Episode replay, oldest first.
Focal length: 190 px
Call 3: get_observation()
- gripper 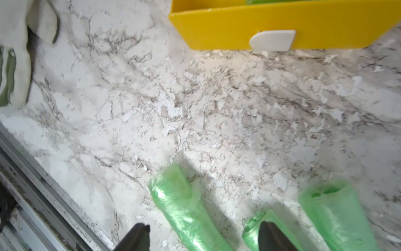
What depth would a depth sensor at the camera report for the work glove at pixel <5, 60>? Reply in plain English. Relative to the camera, the work glove at pixel <5, 60> sits at a depth of 30.6 cm.
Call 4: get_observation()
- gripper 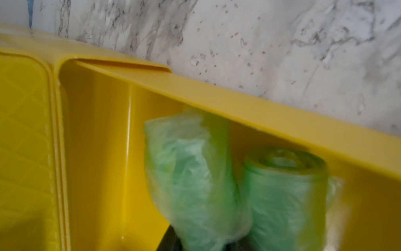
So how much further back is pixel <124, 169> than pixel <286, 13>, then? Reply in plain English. Pixel <124, 169> is more remote from the camera than pixel <286, 13> by 7.4 cm.
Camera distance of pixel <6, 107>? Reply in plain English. The camera's distance to pixel <6, 107> comes out to 6.6 cm.
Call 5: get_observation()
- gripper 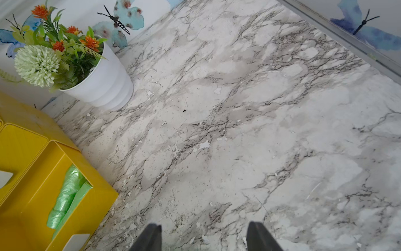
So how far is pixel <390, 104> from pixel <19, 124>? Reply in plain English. The distance from pixel <390, 104> to pixel <19, 124> is 59.8 cm.
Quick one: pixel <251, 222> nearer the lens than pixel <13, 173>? Yes.
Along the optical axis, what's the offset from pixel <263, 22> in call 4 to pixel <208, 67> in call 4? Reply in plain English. The range offset of pixel <208, 67> in call 4 beyond pixel <263, 22> in call 4 is 2.2 cm.
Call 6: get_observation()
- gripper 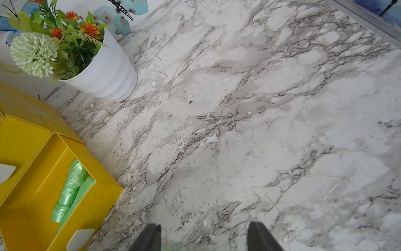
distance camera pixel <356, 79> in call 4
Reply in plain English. The distance between the lens and pixel <356, 79> in call 4 is 8.7 cm.
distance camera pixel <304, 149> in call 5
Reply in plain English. The distance from the camera to pixel <304, 149> in call 5 is 28.9 cm.
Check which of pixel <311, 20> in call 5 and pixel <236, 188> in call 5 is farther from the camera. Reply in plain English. Of pixel <311, 20> in call 5 and pixel <236, 188> in call 5, the camera is farther from pixel <311, 20> in call 5.
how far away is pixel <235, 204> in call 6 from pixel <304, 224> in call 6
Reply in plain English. The direct distance between pixel <304, 224> in call 6 and pixel <235, 204> in call 6 works out to 8.8 cm.
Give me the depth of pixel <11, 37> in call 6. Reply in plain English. Looking through the camera, pixel <11, 37> in call 6 is about 43.2 cm away.
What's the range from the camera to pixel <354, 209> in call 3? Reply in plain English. The z-distance from the camera to pixel <354, 209> in call 3 is 15.7 cm.
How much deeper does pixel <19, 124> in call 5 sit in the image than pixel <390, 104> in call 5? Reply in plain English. Measured from the camera, pixel <19, 124> in call 5 sits behind pixel <390, 104> in call 5 by 6.1 cm.
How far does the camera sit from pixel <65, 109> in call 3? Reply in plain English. The range from the camera to pixel <65, 109> in call 3 is 28.3 cm.
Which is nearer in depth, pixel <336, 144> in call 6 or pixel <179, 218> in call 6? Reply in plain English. Between pixel <336, 144> in call 6 and pixel <179, 218> in call 6, the lens is nearest to pixel <336, 144> in call 6.
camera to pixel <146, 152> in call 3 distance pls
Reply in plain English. The depth at pixel <146, 152> in call 3 is 24.3 cm.
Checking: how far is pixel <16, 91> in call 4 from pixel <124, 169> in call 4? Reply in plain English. The straight-line distance between pixel <16, 91> in call 4 and pixel <124, 169> in call 4 is 11.5 cm.
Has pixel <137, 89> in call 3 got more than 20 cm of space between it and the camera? Yes.
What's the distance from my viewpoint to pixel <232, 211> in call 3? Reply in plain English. The estimated depth of pixel <232, 211> in call 3 from the camera is 21.0 cm.
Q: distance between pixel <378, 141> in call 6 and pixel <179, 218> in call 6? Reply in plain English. Measured in 3D, the distance from pixel <378, 141> in call 6 to pixel <179, 218> in call 6 is 28.9 cm.
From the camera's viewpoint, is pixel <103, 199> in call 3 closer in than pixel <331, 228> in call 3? No.
